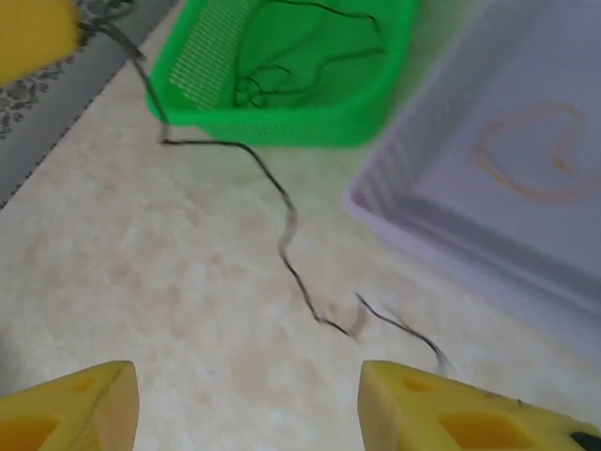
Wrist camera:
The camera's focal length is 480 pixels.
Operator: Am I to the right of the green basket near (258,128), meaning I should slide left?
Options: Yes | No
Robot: No
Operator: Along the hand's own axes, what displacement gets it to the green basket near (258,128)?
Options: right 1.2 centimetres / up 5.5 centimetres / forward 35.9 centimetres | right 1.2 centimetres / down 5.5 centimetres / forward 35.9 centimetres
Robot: right 1.2 centimetres / down 5.5 centimetres / forward 35.9 centimetres
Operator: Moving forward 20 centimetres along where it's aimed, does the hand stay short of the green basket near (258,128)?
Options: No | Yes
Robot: Yes
